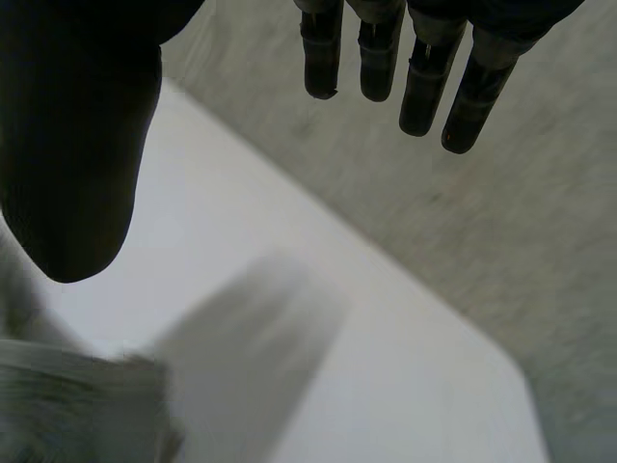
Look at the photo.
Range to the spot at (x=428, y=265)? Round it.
54 cm.
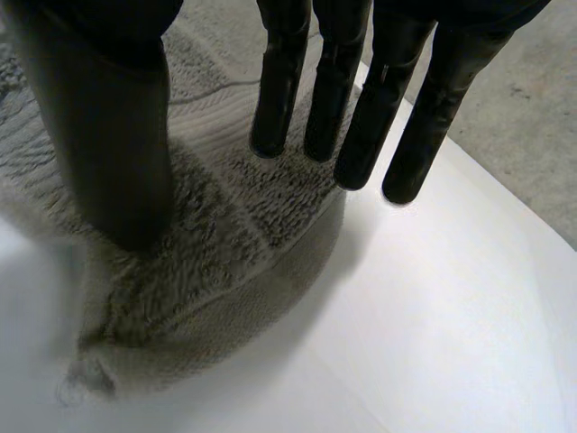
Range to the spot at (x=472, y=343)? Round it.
18 cm.
